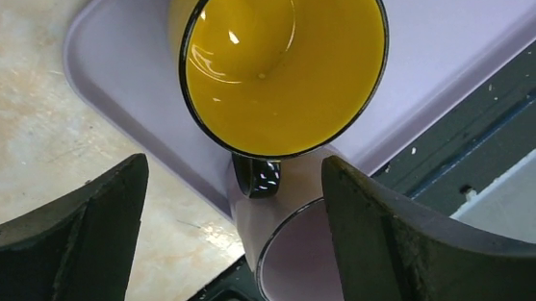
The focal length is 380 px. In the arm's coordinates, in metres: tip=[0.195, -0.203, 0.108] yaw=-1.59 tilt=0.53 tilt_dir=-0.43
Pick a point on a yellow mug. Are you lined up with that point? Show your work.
Yellow mug: at (280, 49)
Spot straight below the gripper: (230, 153)
Gap right in the picture ≈ 0.049 m
Gap up in the picture ≈ 0.026 m
Picture right, in the arm's axes = (cos(yaw), sin(yaw)) = (cos(-1.59), sin(-1.59)) = (-0.019, -1.000)
Picture up, in the arm's axes = (-sin(yaw), cos(yaw)) = (1.000, -0.019)
Move = gap right * picture right + gap up * picture up = 0.049 * (-0.019, -1.000) + 0.026 * (1.000, -0.019) = (0.025, -0.049) m
Goal = tip + move = (0.195, -0.203) + (0.025, -0.049) = (0.220, -0.252) m
Distance to move = sqrt(0.025^2 + (-0.049)^2) = 0.055 m
Lined up (within 0.02 m)? 0.055 >= 0.02, so no
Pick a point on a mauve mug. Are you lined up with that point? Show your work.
Mauve mug: at (290, 270)
Spot straight below the gripper: (230, 153)
Gap right in the picture ≈ 0.043 m
Gap up in the picture ≈ -0.103 m
Picture right, in the arm's axes = (cos(yaw), sin(yaw)) = (cos(-1.59), sin(-1.59)) = (-0.019, -1.000)
Picture up, in the arm's axes = (-sin(yaw), cos(yaw)) = (1.000, -0.019)
Move = gap right * picture right + gap up * picture up = 0.043 * (-0.019, -1.000) + (-0.103) * (1.000, -0.019) = (-0.104, -0.041) m
Goal = tip + move = (0.195, -0.203) + (-0.104, -0.041) = (0.091, -0.244) m
Distance to move = sqrt((-0.104)^2 + (-0.041)^2) = 0.112 m
Lined up (within 0.02 m)? 0.112 >= 0.02, so no
